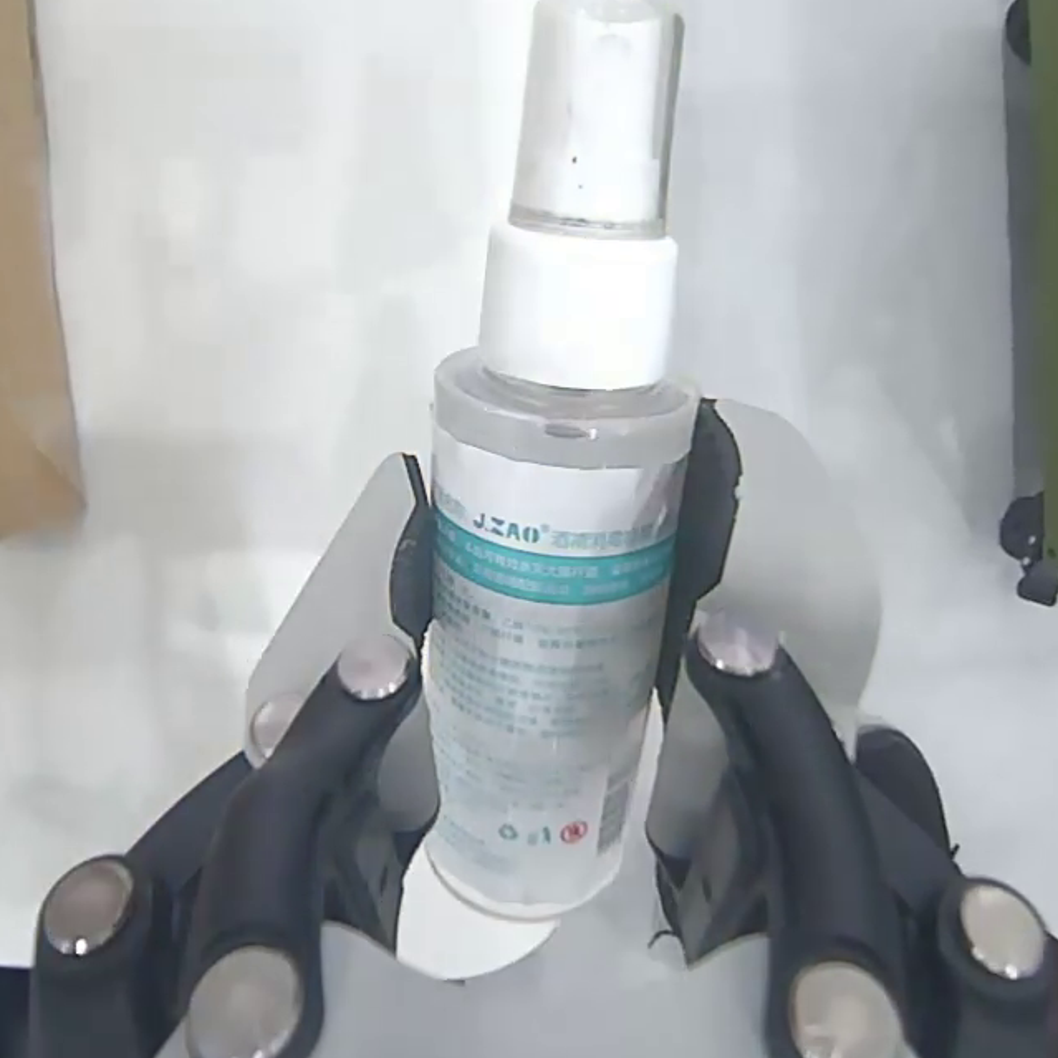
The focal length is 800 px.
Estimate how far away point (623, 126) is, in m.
0.10
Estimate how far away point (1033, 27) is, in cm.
72.8
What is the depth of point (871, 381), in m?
0.86
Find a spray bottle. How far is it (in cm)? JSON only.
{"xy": [567, 428], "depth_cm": 10.0}
